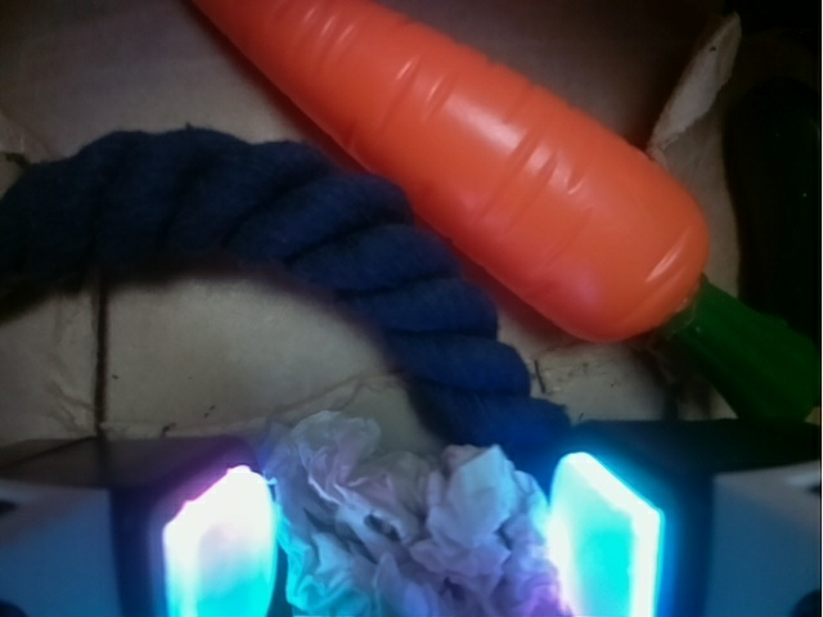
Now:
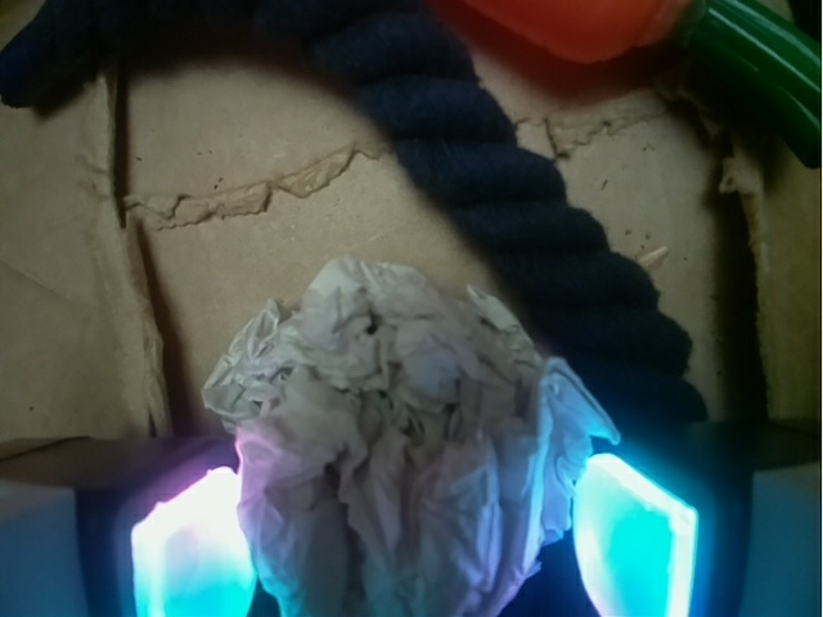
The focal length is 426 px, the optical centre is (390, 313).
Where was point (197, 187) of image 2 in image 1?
[184, 414]
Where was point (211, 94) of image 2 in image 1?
[207, 312]
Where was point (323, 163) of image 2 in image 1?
[327, 397]
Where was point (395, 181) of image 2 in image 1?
[398, 417]
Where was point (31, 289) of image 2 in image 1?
out of view
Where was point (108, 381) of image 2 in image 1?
out of view
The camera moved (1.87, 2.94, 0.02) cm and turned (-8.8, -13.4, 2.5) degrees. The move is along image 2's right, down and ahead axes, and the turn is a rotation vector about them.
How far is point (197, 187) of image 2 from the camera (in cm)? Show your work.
Match in image 1: (184, 414)
Lens distortion: small
Without the rotation = (184, 414) rotated by (8.8, 13.4, -2.5) degrees = (302, 347)
Parallax in y = 347 - 187 = 160 px
Pixels from centre = 347 - 313 = 34 px
Depth = (focal length · move down - pixels from centre · move ahead) / parallax = (426 · 2.94 - 34 · 0.02) / 160 = (1252.44 - 0.68) / 160 = 1251.76 / 160 = 7.8 cm
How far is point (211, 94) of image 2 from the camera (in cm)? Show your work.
Match in image 1: (207, 312)
Lens distortion: small
Without the rotation = (207, 312) rotated by (8.8, 13.4, -2.5) degrees = (314, 254)
Parallax in y = 254 - 94 = 160 px
Pixels from centre = 254 - 313 = -59 px
Depth = (focal length · move down - pixels from centre · move ahead) / parallax = (426 · 2.94 - (-59) · 0.02) / 160 = (1252.44 - (-1.18)) / 160 = 1253.62 / 160 = 7.8 cm
